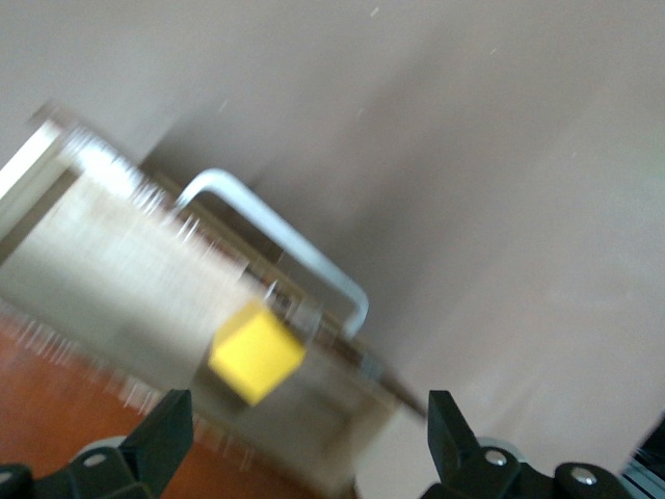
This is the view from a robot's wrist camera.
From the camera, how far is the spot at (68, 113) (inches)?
The depth is 15.0 inches.

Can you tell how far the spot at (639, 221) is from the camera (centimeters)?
Somewhere near 56.3 centimeters.

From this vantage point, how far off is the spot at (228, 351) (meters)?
Maybe 0.288 meters.

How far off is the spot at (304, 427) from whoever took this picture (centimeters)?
I'd say 35.1 centimeters.

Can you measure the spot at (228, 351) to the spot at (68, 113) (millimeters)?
Roughly 285 millimeters in a straight line.

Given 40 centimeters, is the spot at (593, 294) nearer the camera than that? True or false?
False.

